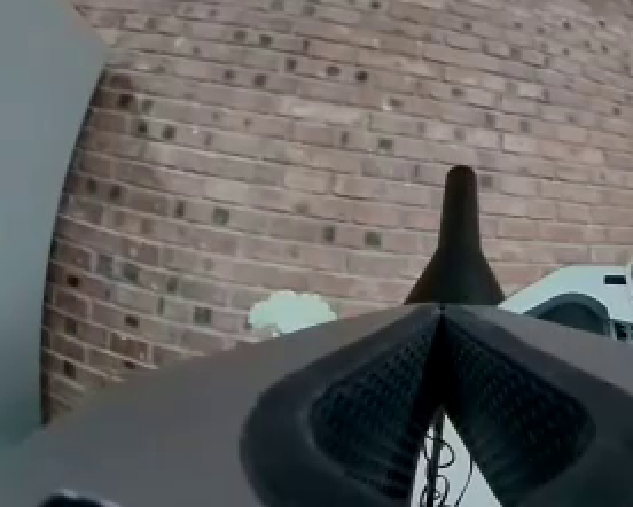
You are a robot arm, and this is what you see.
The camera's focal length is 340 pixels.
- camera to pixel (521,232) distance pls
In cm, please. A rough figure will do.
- About 80 centimetres
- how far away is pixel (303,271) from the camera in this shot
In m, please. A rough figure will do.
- About 0.85 metres
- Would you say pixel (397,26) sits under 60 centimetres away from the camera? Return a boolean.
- False
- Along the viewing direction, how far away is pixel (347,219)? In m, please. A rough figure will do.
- About 0.83 metres
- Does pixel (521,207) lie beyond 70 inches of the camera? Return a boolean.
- False
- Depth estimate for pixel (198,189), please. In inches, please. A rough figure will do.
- About 34 inches
